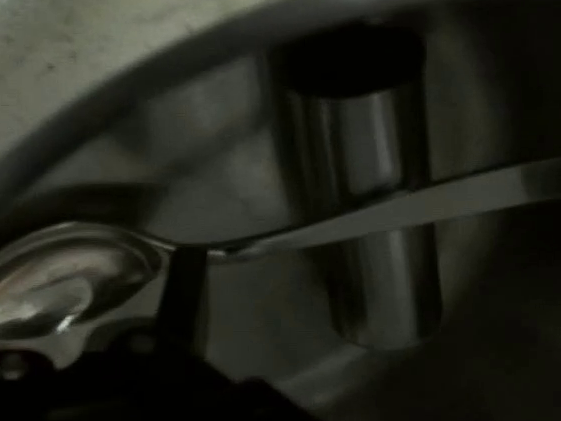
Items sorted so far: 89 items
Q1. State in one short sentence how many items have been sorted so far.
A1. So far, 89 items have been sorted.

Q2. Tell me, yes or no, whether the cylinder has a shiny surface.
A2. Yes, it looks shiny.

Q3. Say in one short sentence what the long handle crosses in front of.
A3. The long handle crosses in front of a shiny metal cylinder.

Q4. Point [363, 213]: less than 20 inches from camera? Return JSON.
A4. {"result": true}

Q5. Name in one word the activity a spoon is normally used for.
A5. Eating

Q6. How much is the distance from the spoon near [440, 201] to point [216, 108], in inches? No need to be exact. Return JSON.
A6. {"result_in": 2}

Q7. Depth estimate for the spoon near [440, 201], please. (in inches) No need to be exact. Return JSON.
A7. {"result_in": 7}

